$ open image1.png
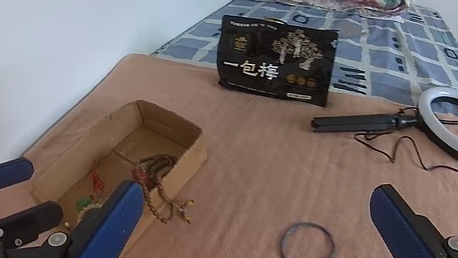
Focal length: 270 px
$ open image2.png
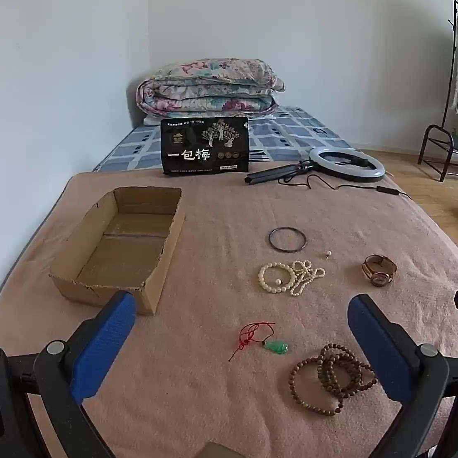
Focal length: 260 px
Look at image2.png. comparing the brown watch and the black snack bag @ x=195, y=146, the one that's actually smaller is the brown watch.
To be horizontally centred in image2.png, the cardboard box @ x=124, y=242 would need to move right.
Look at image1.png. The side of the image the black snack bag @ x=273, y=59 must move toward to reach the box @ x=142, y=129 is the left.
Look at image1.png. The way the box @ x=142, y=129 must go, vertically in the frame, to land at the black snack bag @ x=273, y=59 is up.
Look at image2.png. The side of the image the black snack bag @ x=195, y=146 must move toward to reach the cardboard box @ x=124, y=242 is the left.
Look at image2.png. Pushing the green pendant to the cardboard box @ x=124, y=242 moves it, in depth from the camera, farther
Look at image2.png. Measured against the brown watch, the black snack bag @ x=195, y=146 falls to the left in the image.
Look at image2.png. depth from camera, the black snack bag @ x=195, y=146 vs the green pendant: farther
